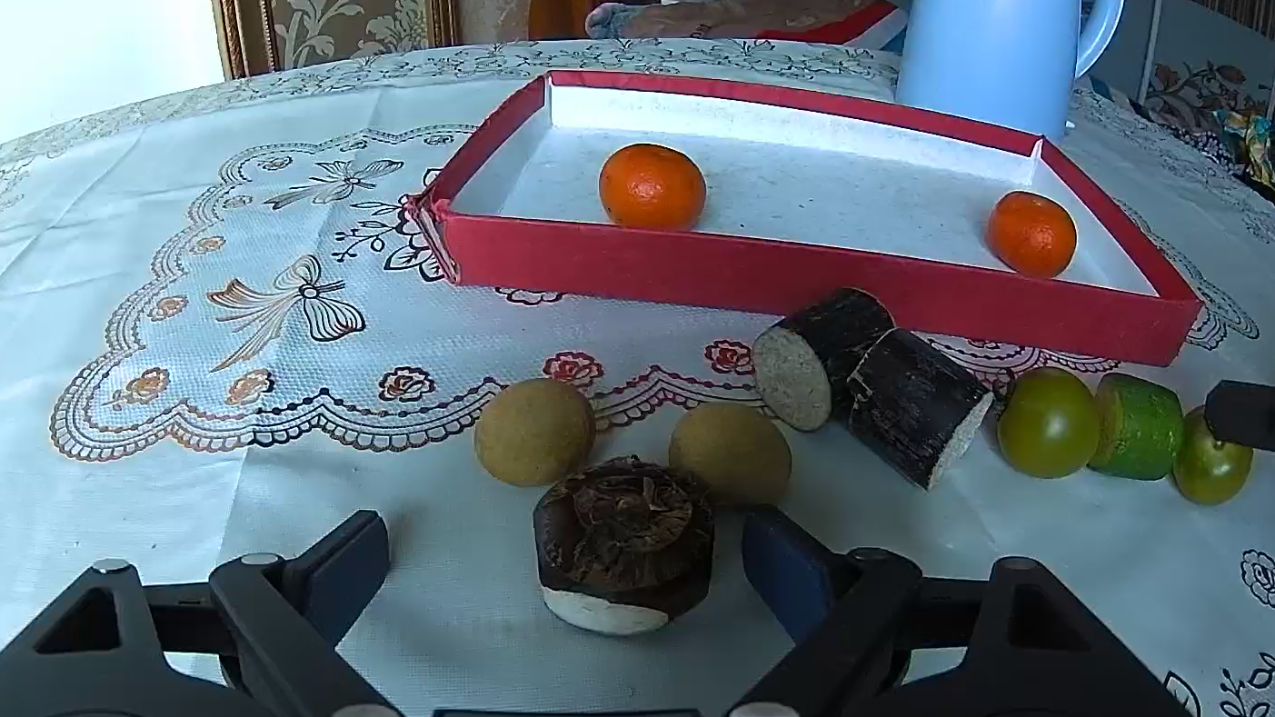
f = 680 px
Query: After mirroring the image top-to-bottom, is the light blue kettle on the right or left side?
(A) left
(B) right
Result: (B)
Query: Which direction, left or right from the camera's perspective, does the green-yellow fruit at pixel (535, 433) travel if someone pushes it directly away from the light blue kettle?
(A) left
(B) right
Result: (A)
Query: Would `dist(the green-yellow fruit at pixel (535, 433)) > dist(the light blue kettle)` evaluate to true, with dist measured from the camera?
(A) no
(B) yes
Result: (A)
